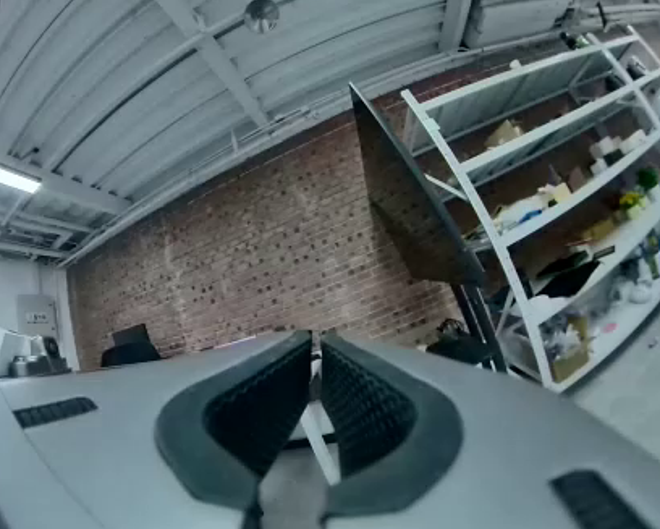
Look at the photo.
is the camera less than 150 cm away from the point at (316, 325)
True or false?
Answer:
false
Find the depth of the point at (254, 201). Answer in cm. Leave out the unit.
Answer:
202.9
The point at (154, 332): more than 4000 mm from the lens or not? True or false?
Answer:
false
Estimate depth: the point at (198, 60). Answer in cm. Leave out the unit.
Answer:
120.9
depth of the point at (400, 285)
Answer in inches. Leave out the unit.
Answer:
70.6
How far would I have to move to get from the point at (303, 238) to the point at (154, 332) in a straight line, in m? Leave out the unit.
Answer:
1.857
